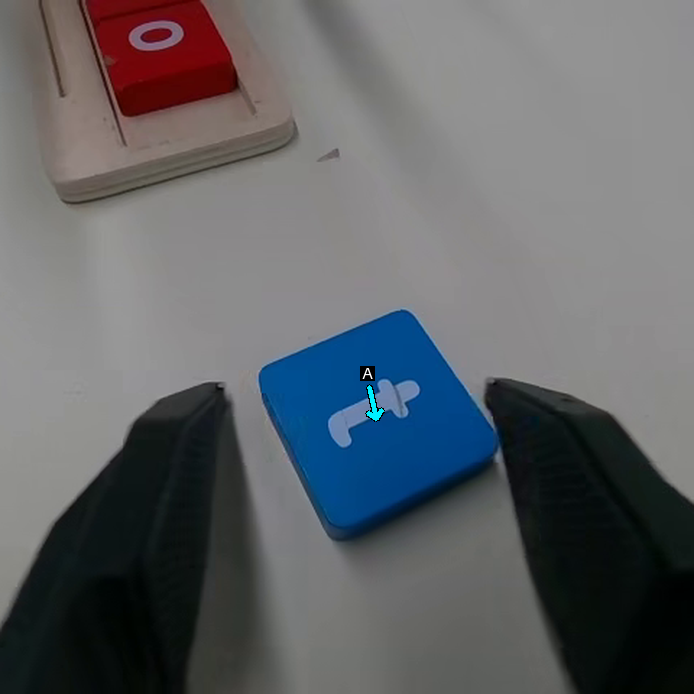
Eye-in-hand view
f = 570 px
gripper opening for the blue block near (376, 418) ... 3.3 cm
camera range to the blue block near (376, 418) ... 9.9 cm
